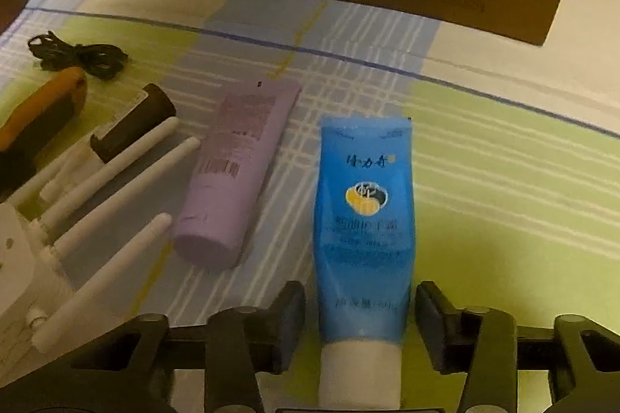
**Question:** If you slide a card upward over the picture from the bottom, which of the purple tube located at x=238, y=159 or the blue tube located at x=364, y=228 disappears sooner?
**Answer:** The blue tube.

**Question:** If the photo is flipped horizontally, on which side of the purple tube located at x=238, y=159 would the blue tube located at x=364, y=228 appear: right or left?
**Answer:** Left.

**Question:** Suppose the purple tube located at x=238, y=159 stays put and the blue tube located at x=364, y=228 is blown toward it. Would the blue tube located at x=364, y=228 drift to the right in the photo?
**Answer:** No.

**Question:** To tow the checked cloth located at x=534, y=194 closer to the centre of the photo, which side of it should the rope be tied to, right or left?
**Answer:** Left.

